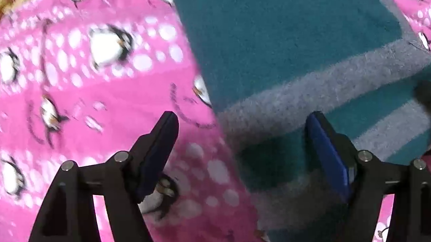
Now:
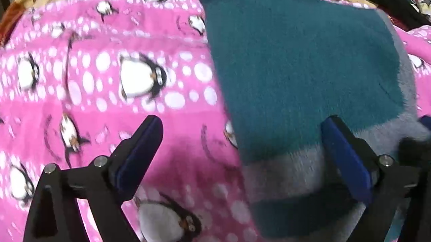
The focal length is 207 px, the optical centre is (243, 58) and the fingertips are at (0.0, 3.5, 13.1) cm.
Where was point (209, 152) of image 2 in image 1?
[180, 111]
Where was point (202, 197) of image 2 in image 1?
[177, 159]
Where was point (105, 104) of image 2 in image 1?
[80, 79]
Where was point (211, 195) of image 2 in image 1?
[186, 155]
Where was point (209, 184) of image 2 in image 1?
[183, 144]
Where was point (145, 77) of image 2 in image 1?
[113, 45]
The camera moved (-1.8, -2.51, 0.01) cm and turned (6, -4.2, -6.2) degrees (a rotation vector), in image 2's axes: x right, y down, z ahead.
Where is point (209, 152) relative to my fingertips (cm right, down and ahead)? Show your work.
Match in image 1: (180, 111)
Lens distortion: too large to triangulate
Estimated depth: about 16.9 cm
Right of the camera: about -3.0 cm
Down from the camera: about 8.4 cm
Offset = (right, down, depth) - fingertips = (-3.0, 8.4, 16.9) - (0.0, 3.5, 13.1) = (-3.0, 4.9, 3.8) cm
Would the fingertips close on that exact spot? no
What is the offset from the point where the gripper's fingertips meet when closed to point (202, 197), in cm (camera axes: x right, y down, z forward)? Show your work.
Match in image 1: (177, 159)
Lens distortion: too large to triangulate
Estimated depth: about 14.1 cm
Right of the camera: about -3.3 cm
Down from the camera: about 11.6 cm
Offset = (right, down, depth) - fingertips = (-3.3, 11.6, 14.1) - (0.0, 3.5, 13.1) = (-3.3, 8.1, 1.0) cm
Would the fingertips close on that exact spot? no
